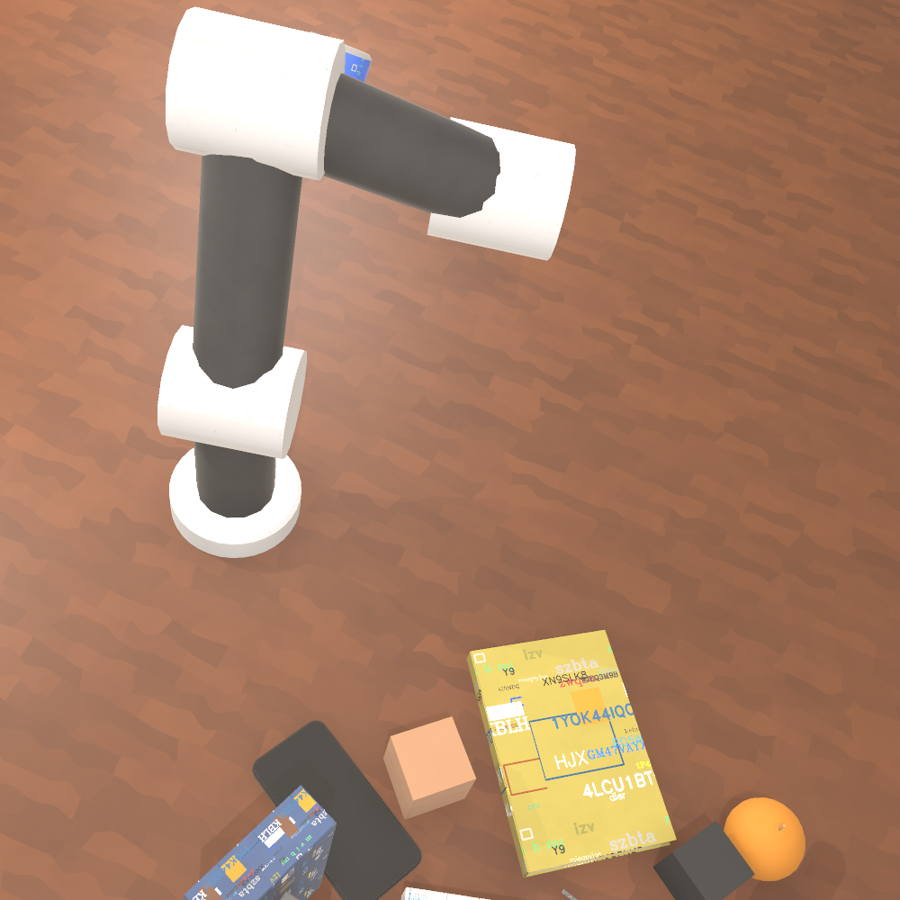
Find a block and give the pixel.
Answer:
[704,867]

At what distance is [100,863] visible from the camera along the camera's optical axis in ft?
2.74

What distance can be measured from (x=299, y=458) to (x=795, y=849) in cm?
60.3

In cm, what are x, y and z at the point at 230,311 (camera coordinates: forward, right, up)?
(80.6, -17.2, 10.8)

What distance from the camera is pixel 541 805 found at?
903mm

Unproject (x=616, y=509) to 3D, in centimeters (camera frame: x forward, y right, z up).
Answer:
(112.1, 18.2, -6.5)

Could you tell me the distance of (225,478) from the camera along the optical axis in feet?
3.09

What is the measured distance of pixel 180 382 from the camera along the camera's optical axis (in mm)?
847

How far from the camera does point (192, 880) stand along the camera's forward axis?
2.755ft

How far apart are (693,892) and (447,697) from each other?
0.883 feet

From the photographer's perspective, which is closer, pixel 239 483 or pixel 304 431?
pixel 239 483

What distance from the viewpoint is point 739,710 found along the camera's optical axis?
1.01m

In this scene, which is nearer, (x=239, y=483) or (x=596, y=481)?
(x=239, y=483)

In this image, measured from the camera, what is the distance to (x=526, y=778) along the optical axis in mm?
915

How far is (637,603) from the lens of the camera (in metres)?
1.06

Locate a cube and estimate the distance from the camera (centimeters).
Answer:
[428,767], 86.7 centimeters

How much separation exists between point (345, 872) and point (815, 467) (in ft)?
2.31

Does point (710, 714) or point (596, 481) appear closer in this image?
point (710, 714)

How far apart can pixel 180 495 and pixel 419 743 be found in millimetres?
339
